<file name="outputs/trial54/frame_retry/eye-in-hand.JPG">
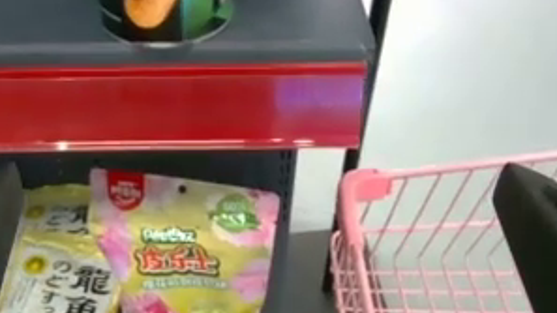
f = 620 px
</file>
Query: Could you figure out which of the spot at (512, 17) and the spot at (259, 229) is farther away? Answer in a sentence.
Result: The spot at (512, 17) is more distant.
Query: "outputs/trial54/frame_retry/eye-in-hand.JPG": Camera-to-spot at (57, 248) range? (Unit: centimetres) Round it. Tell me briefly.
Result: Somewhere near 66cm.
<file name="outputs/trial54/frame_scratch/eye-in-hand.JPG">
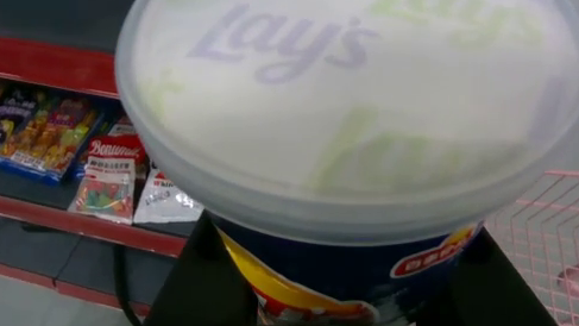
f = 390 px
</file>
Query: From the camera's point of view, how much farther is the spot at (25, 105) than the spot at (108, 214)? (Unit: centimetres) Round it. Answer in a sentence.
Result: Depth difference is 13cm.
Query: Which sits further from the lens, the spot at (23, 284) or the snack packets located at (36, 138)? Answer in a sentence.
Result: The spot at (23, 284), it's more distant.
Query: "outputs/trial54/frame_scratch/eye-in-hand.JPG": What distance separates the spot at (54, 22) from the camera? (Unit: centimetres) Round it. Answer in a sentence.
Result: I'd say 37cm.
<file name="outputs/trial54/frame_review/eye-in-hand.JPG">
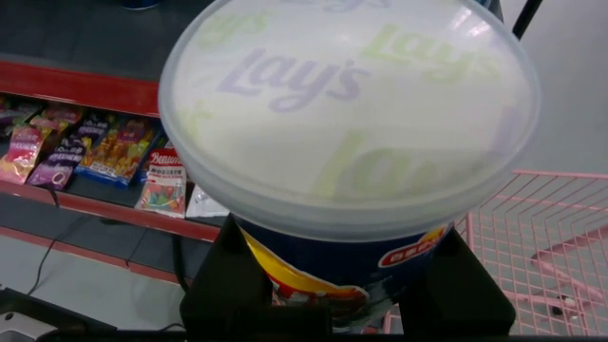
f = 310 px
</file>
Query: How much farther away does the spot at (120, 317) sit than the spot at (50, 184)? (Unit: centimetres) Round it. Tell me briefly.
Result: 29cm, approximately.
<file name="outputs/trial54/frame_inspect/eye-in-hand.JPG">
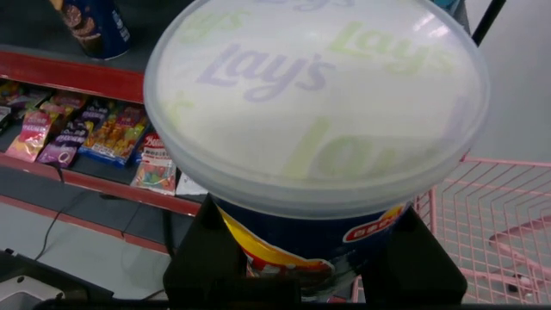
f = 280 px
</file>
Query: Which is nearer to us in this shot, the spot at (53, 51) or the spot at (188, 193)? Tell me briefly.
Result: the spot at (53, 51)
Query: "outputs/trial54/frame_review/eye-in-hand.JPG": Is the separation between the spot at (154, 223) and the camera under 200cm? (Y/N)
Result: Y
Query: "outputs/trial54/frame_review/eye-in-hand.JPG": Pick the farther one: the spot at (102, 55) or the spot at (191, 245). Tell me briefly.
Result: The spot at (191, 245), I'd say.
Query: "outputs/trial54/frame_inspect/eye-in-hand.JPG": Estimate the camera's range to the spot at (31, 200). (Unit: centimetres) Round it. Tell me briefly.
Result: Looks like 122cm.
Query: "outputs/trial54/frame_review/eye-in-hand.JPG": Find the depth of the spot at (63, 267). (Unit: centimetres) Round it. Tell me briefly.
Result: Maybe 117cm.
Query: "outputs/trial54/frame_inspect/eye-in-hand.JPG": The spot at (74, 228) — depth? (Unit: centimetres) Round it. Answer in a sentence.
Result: I'd estimate 121cm.
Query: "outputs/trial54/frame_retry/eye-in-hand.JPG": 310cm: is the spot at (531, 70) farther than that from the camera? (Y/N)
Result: N
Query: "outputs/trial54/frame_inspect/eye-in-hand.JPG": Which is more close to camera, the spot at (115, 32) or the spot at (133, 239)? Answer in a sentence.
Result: The spot at (115, 32) sits closer.
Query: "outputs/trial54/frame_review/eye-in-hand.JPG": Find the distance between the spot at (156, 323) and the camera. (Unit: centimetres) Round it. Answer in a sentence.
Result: It's roughly 106cm from the lens.
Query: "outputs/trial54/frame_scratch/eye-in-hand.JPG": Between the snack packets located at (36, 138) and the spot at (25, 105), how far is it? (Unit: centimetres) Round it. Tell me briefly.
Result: Approximately 11cm.
